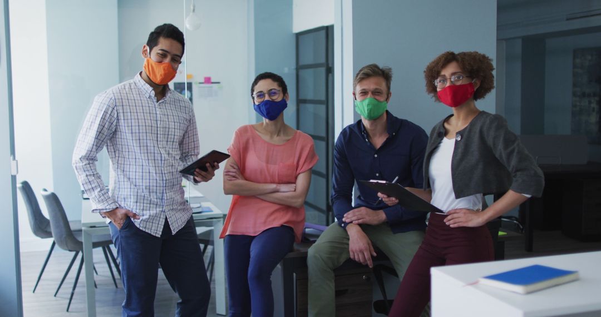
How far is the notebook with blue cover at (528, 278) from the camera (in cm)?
148.2
